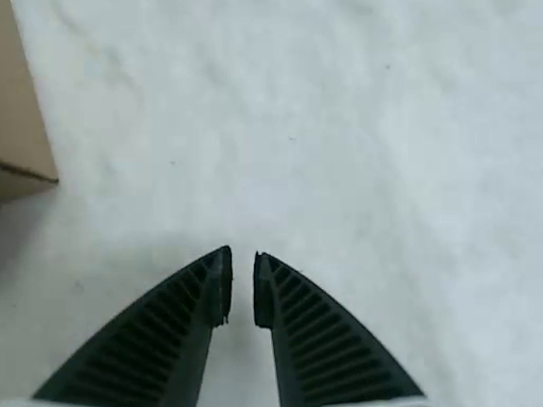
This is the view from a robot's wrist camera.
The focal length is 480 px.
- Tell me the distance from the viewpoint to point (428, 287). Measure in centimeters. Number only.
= 15.3
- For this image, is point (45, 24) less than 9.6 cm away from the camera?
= no
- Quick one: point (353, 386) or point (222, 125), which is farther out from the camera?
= point (222, 125)
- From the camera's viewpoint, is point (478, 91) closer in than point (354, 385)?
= no
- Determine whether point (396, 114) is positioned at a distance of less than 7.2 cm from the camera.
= no
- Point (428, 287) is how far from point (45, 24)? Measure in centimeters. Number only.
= 15.9
